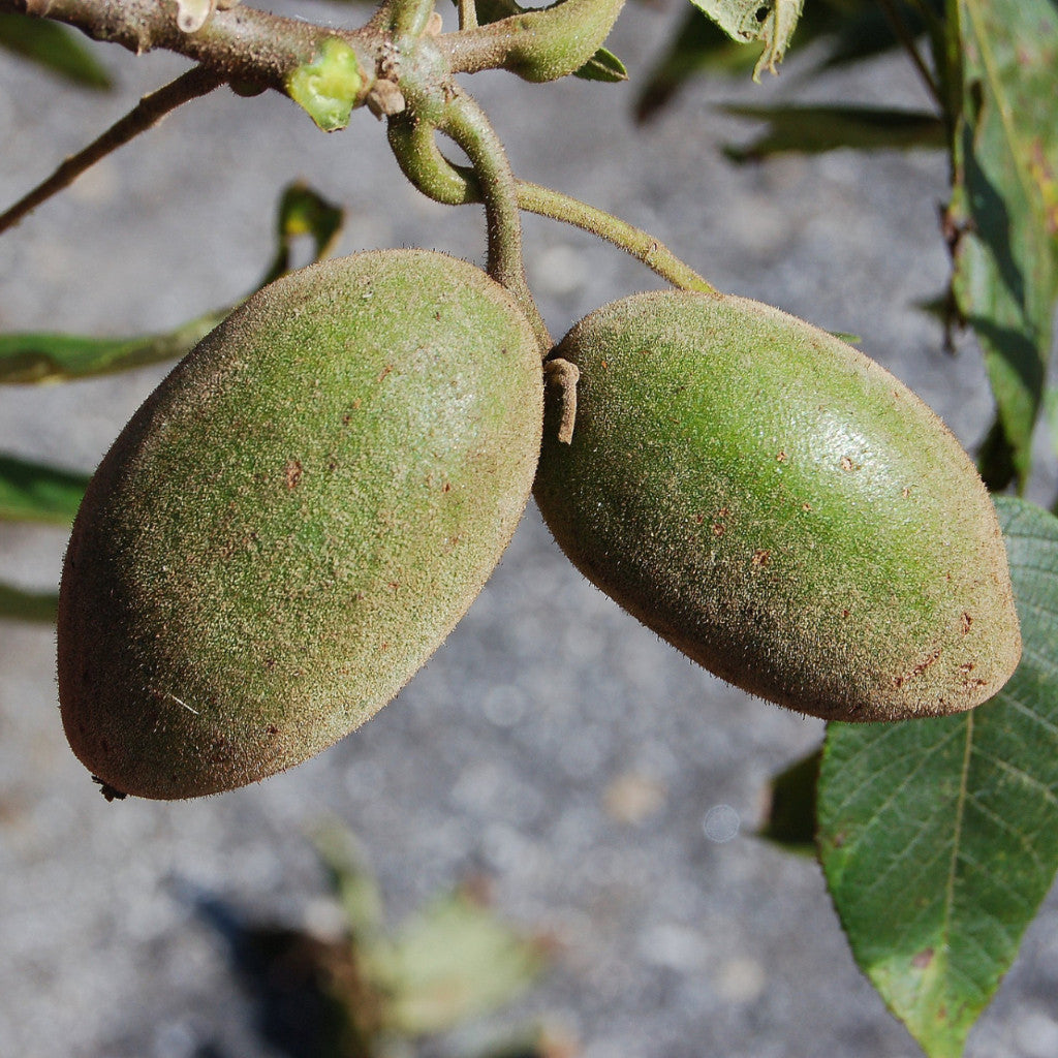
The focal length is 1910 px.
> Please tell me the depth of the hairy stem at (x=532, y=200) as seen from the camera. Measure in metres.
Its depth is about 0.167 m.
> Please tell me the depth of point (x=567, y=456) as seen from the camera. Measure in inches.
Somewhere near 6.6 in.
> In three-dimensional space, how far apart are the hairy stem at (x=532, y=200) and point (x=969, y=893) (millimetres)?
It comes to 84 mm.
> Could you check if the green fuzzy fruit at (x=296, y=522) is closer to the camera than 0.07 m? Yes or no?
no
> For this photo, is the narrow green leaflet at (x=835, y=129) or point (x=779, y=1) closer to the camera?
Going with point (x=779, y=1).
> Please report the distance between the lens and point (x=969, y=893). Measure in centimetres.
Approximately 19.3 cm.
